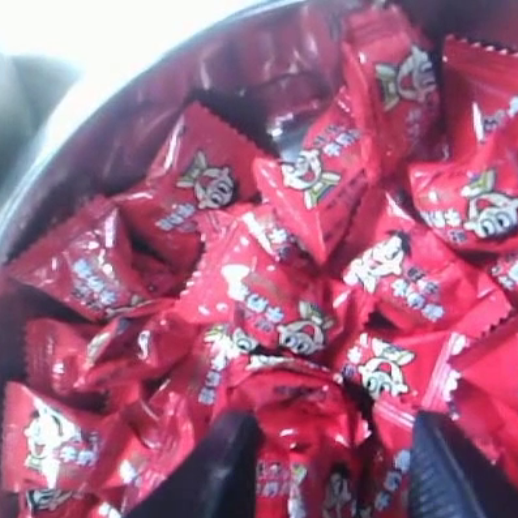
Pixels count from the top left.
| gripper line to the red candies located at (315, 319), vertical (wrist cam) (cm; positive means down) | -1.4 |
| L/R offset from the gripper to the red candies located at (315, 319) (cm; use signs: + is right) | -0.4 |
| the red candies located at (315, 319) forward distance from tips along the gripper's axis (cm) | 3.3 |
